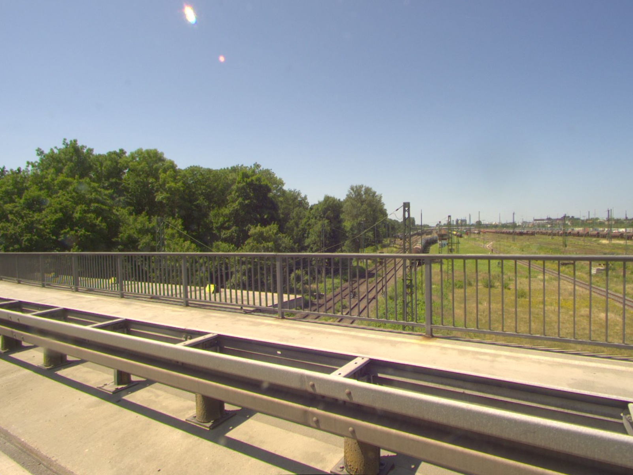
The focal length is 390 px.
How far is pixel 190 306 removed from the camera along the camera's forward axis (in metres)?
7.33

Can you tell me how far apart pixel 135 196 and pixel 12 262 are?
52794mm

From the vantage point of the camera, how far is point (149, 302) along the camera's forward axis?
7.97m

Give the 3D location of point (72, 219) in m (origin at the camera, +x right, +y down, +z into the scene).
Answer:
(-27.02, -1.94, 43.54)

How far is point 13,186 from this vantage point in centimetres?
4290

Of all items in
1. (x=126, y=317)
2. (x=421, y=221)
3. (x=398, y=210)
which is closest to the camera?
(x=126, y=317)

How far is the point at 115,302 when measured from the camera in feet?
26.7

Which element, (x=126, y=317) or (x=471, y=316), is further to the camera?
(x=471, y=316)

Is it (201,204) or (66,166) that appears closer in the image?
(66,166)

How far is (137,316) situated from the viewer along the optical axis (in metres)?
6.75

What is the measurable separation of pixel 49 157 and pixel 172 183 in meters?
17.8

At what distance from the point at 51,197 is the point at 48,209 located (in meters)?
4.26

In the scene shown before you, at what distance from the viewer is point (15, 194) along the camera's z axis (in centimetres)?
4327

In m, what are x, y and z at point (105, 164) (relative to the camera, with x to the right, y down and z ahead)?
(-33.53, -11.16, 62.61)

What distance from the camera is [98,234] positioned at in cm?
4327

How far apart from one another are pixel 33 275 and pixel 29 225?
3186 cm

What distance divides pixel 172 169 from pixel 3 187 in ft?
73.0

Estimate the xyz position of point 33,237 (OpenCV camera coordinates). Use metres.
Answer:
(-26.18, 0.02, 36.38)

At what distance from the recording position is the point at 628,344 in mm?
30156

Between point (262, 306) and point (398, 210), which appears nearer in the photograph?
point (262, 306)

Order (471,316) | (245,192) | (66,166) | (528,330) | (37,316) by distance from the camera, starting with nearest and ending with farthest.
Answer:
(37,316)
(528,330)
(471,316)
(66,166)
(245,192)

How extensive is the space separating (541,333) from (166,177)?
177ft

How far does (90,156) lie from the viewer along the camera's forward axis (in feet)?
202
